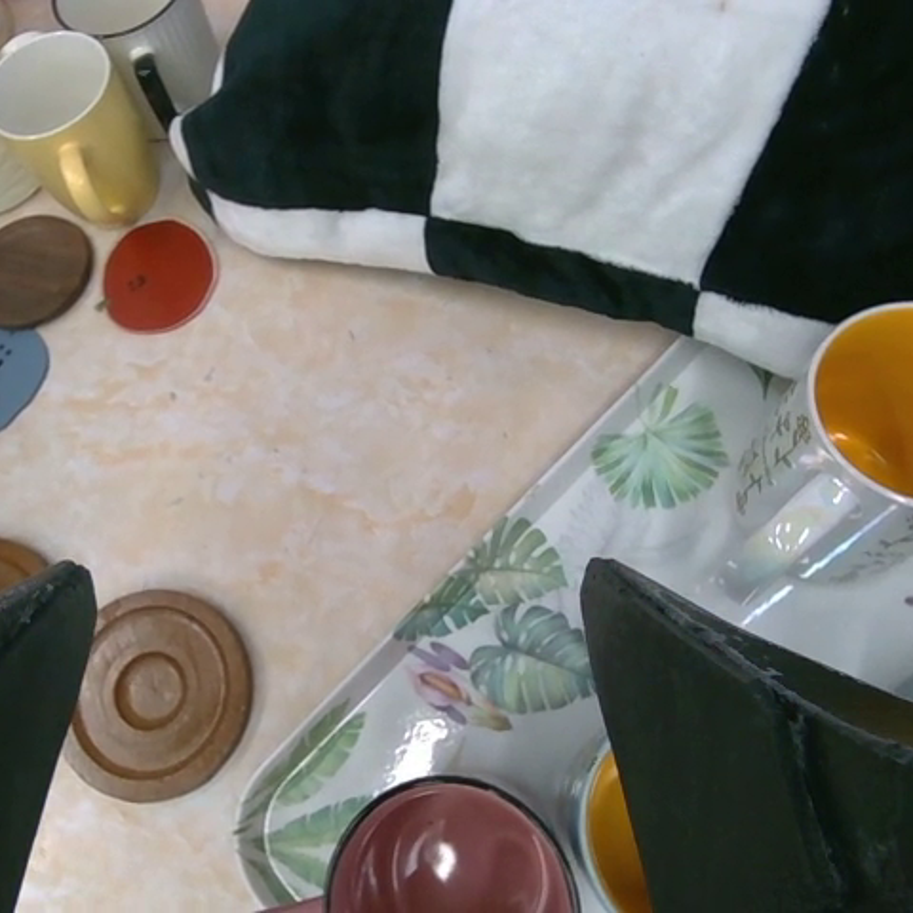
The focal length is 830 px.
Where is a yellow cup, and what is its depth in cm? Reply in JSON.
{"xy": [58, 103], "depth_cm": 49.8}
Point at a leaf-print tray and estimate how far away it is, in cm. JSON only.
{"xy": [466, 702], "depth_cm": 41.1}
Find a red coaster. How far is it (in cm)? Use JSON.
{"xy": [158, 267], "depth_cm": 54.1}
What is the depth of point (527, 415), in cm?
46.5
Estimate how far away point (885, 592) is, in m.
0.396
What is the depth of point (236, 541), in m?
0.467
